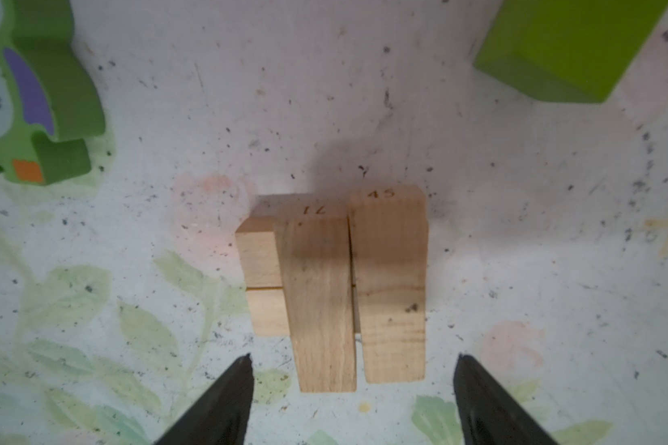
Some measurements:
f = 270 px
### Please find the distance between the lime-green block near (581,10) and the gripper's fingertips. Answer in cm. Format: JSON
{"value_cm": 11.6}

